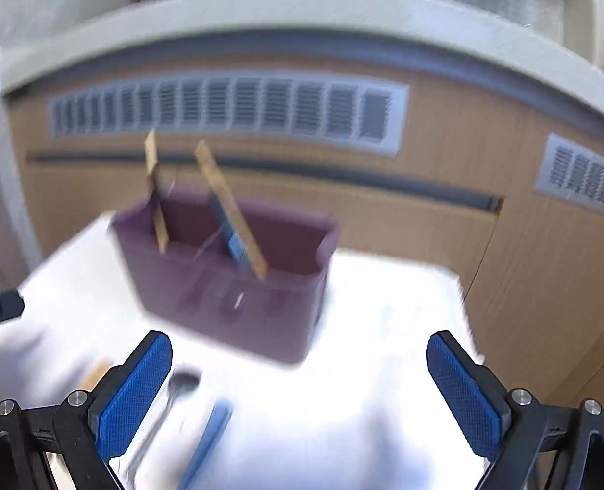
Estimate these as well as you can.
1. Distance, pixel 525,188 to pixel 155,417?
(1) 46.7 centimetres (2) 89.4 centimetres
(1)
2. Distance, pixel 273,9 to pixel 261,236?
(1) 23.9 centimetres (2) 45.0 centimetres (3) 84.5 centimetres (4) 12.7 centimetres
(1)
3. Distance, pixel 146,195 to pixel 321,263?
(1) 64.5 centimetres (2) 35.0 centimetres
(2)
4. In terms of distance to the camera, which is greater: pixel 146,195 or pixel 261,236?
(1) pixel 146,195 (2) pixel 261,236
(1)
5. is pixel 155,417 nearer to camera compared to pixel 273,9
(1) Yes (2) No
(1)
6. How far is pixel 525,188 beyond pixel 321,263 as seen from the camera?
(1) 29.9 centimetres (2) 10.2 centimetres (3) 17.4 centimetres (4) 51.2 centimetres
(2)
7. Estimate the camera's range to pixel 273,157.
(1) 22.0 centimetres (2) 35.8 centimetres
(2)
